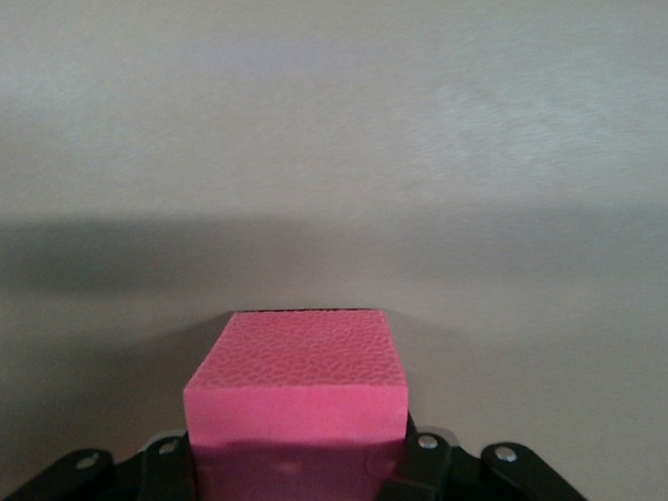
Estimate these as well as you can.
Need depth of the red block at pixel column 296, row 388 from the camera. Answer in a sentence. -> The red block at pixel column 296, row 388 sits about 10.5 cm away.
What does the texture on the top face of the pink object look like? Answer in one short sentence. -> It has a bumpy, pebbled texture.
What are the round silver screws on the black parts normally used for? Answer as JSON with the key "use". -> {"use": "fastening parts together"}
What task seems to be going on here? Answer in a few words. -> Gripping a block
